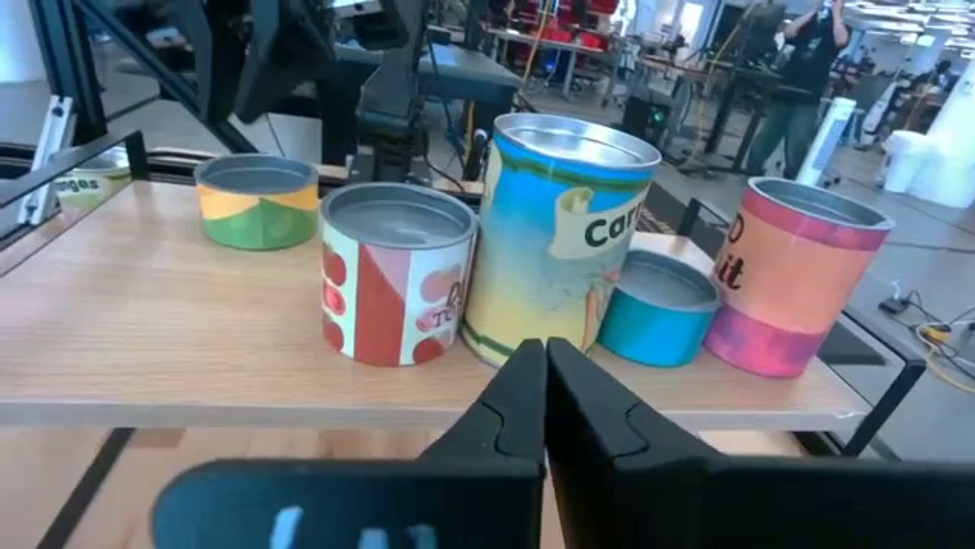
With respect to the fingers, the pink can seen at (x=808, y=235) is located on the right.
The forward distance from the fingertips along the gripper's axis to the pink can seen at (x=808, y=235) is 11 cm.
